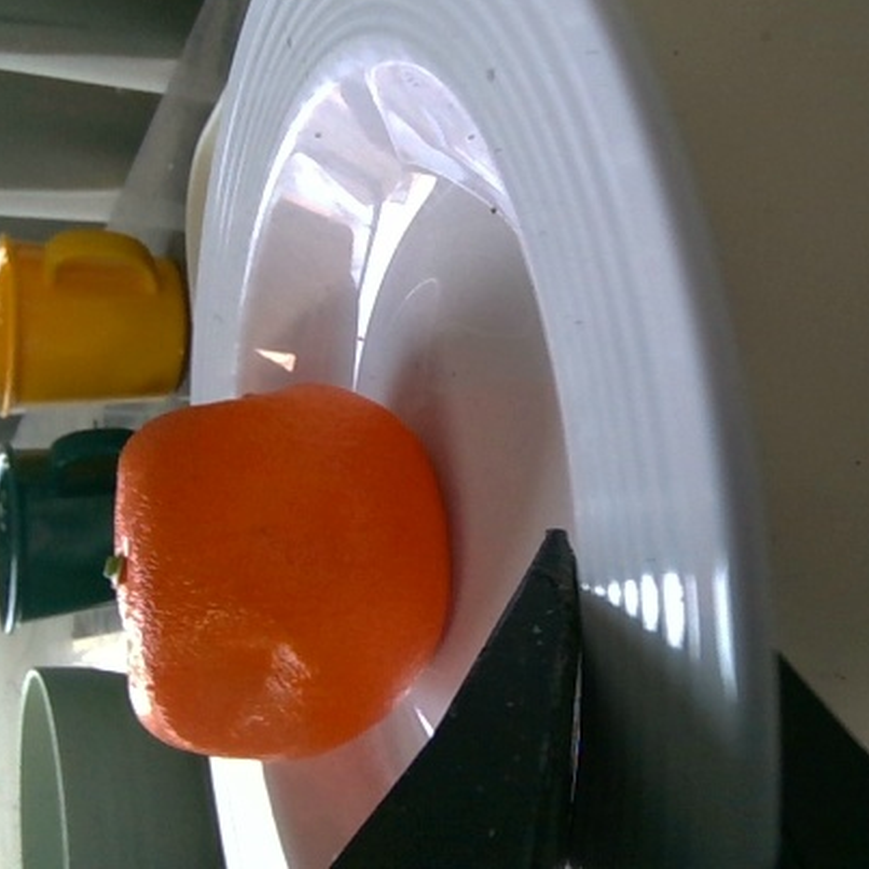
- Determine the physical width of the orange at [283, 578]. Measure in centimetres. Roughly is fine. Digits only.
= 6
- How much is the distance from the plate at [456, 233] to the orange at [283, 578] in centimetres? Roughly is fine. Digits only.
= 7
